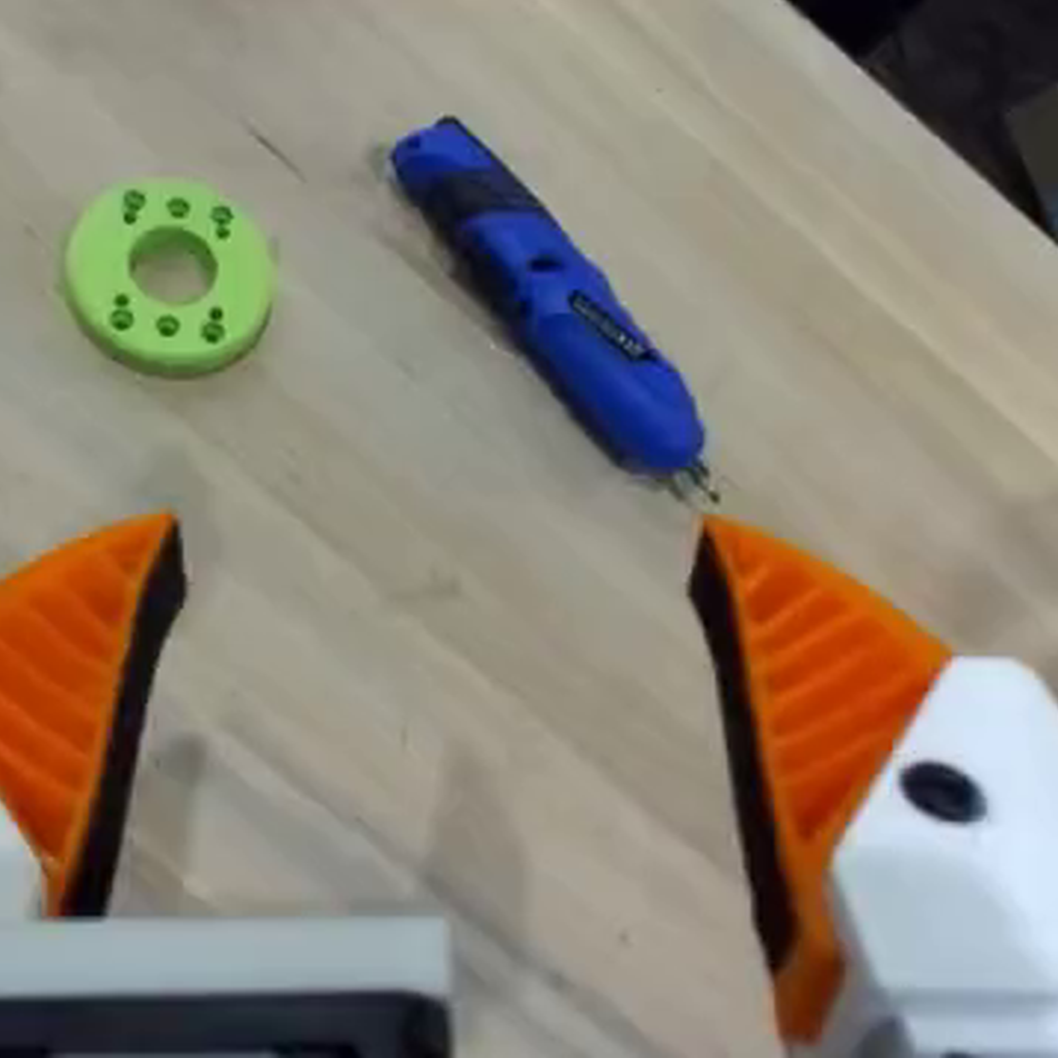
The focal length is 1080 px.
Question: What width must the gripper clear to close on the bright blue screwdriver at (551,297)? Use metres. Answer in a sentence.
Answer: The width of the bright blue screwdriver at (551,297) is 0.052 metres.

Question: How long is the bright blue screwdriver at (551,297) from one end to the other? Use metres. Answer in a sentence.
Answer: Measured end to end, the bright blue screwdriver at (551,297) is approximately 0.223 metres.

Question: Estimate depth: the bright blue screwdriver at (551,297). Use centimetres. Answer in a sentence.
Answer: The bright blue screwdriver at (551,297) appears at a camera distance of 49.7 centimetres.

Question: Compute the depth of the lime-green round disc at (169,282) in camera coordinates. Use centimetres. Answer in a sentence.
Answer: The range from the camera to the lime-green round disc at (169,282) is 48.6 centimetres.

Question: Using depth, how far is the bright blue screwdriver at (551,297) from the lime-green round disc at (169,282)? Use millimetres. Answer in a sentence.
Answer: Between the bright blue screwdriver at (551,297) and the lime-green round disc at (169,282), the distance is 173 millimetres.

